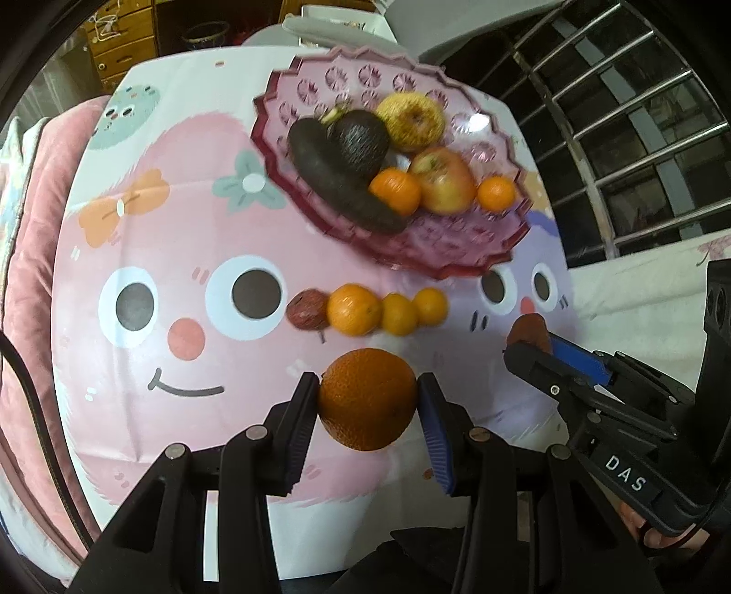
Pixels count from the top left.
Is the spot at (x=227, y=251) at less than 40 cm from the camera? Yes
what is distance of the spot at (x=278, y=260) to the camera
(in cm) Looking through the camera, the spot at (x=278, y=260) is about 22.5 cm away.
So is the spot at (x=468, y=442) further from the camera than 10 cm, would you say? No
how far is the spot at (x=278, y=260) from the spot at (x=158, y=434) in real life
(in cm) The vector from the spot at (x=158, y=434) to the spot at (x=278, y=260) has a length of 18.4 cm.
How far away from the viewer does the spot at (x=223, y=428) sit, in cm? In this image, the depth of the spot at (x=223, y=428) is roughly 19.3 cm.
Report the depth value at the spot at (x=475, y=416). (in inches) The spot at (x=475, y=416) lies at roughly 10.6 in from the camera.
